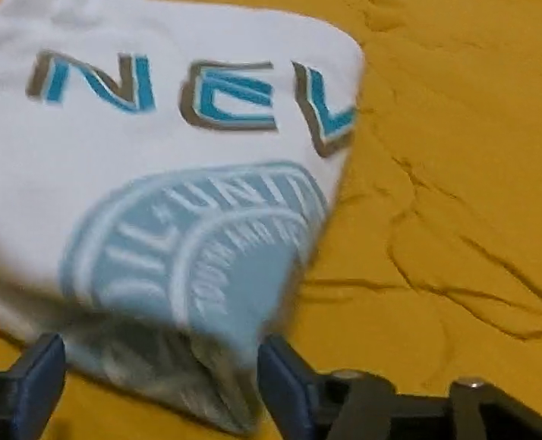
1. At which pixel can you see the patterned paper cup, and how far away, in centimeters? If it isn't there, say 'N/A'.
N/A
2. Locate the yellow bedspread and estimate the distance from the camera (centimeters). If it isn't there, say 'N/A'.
513,127, 40.7 centimeters
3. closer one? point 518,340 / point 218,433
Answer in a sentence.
Looking at point 518,340 and point 218,433, what sits nearer the lens is point 218,433.
